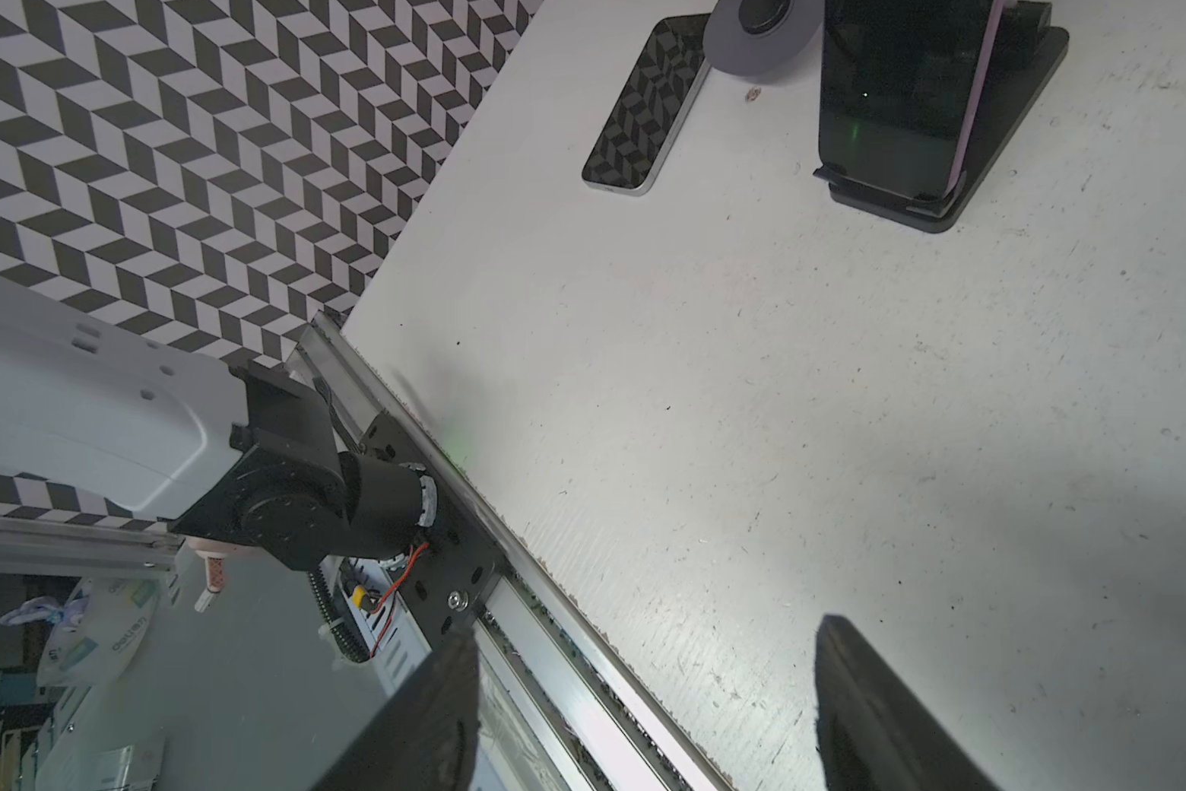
The true length of the phone at (661,87), not its pixel size, is 6.0 inches.
The phone at (661,87) has a depth from the camera of 15.4 inches.
